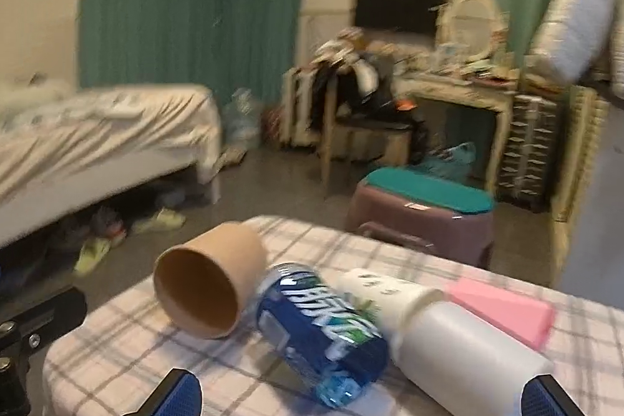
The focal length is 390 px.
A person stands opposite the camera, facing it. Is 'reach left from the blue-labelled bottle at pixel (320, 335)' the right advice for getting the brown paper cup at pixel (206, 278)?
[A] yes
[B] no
B
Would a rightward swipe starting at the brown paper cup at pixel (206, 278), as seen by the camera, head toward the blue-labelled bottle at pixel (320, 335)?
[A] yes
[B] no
A
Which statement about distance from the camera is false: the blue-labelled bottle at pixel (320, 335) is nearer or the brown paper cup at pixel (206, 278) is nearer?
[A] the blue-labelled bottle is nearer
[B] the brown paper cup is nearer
B
